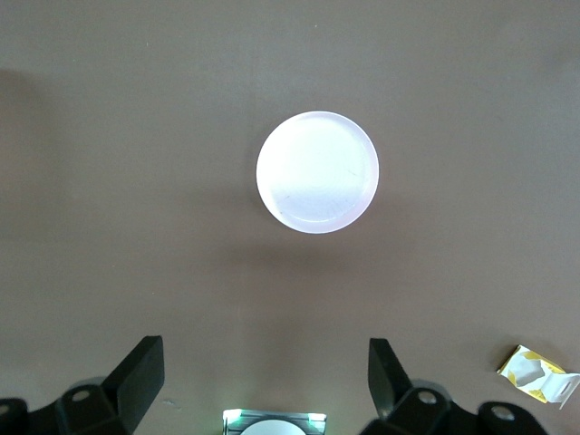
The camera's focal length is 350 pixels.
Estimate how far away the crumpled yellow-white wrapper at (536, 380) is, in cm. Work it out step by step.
True size ≈ 7.3 cm
Opposite edges: (529, 395), (547, 360)
Size in pixels = √((547 − 529)² + (395 − 360)²) = 39 px
Depth = focal length × true size / size in pixels = 350 × 7.3 / 39 = 65.5 cm
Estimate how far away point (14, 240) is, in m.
0.563
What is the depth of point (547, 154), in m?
0.540
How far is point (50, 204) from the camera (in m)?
0.548
